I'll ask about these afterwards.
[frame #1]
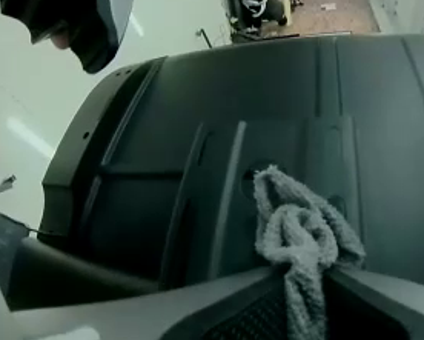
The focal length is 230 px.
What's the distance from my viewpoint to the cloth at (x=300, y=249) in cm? 9.3
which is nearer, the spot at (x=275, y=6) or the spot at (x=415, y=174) spot at (x=415, y=174)
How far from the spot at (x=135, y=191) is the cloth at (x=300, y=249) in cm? 26.4
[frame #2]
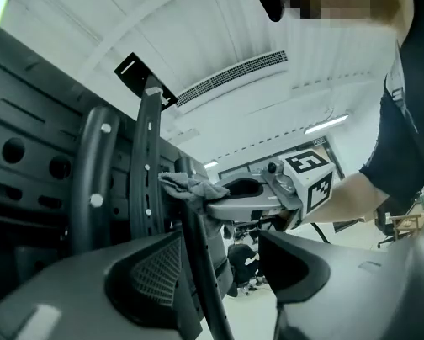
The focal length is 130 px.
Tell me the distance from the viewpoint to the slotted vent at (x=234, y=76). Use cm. 117.9
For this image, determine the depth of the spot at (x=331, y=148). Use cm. 276.3
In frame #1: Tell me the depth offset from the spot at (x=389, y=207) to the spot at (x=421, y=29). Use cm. 175.6
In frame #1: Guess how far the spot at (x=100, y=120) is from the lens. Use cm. 39.5
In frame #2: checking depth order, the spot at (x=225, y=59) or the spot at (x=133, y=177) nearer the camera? spot at (x=133, y=177)
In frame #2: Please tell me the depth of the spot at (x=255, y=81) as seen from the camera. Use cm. 126.8
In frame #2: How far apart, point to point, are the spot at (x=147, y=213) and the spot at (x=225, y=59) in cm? 172.7
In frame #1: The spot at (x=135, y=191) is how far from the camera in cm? 32.0
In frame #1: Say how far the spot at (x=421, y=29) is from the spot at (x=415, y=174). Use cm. 360.5
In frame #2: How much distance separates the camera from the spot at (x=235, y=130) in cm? 268.9
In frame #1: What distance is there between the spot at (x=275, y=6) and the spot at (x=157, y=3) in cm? 218.0
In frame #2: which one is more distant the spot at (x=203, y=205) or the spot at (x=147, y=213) spot at (x=147, y=213)
